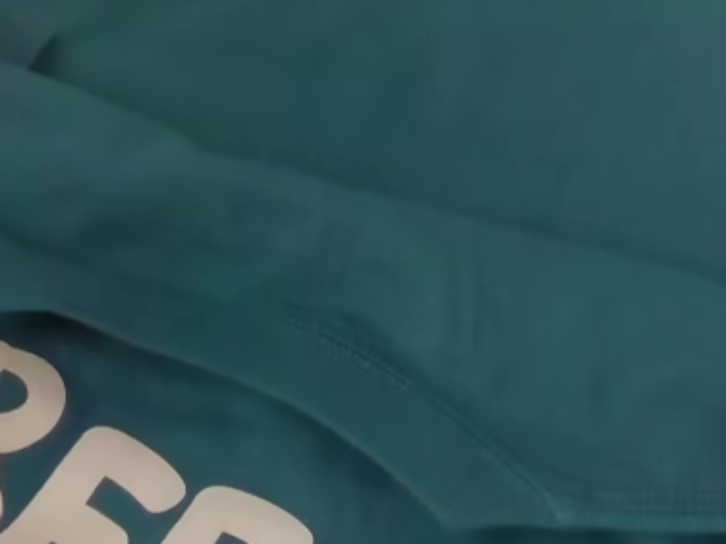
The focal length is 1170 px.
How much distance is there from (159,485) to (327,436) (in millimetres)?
46

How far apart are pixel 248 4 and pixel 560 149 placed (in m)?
0.123

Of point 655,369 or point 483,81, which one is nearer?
point 655,369

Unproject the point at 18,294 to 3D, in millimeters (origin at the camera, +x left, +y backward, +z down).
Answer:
(98, -341, 6)

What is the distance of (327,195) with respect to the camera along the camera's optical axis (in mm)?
341

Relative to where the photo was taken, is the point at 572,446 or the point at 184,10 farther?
the point at 184,10

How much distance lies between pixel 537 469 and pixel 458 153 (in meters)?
0.114

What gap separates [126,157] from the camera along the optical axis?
0.355m

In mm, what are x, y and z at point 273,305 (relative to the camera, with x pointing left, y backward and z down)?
(26, -335, 10)

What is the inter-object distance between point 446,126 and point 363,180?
1.32 inches

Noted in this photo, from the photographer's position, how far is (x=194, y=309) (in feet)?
1.104

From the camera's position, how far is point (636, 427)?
0.301 m

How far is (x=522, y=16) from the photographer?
39.6cm

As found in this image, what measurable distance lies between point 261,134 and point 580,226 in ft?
0.351

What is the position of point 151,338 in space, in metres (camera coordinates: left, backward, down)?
(0.059, -0.332, 0.019)

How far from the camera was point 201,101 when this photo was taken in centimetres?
38.8

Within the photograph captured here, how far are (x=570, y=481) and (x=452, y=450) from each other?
0.103 ft

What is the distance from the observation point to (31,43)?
1.339ft

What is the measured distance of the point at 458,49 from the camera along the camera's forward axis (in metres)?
0.392

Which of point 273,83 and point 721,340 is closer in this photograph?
point 721,340

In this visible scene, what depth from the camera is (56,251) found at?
0.350 metres
